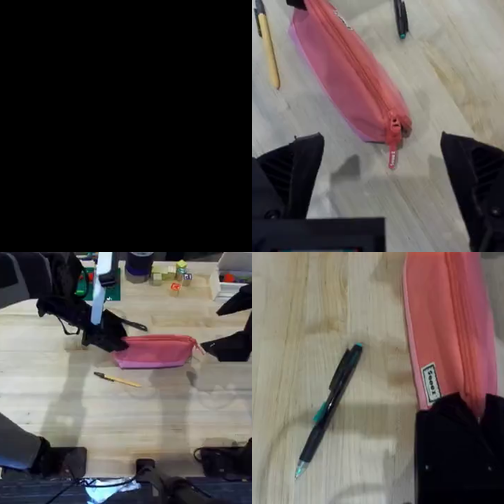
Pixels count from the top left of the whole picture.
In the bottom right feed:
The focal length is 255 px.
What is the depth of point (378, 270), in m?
0.30
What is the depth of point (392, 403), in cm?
27.0
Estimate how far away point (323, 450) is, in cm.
25.6
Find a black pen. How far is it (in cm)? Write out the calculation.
Position in the image: (328, 409)
Edges: (295, 476), (358, 343)
Span in the image = √((358 − 295)² + (476 − 343)²) = 147 px
True span ≈ 14.7 cm
Distance from the camera = focal length × true span / span in the image = 255 × 14.7 / 147 = 25.5 cm
